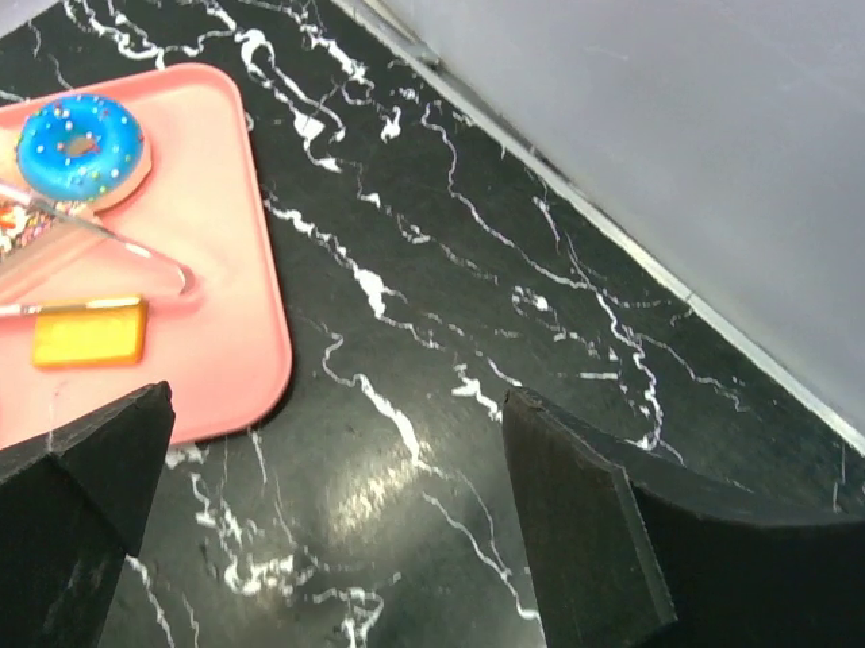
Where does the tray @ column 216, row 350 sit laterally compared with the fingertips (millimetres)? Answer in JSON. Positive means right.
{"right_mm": -64}
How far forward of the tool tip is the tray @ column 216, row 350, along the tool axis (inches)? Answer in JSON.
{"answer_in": 3.9}
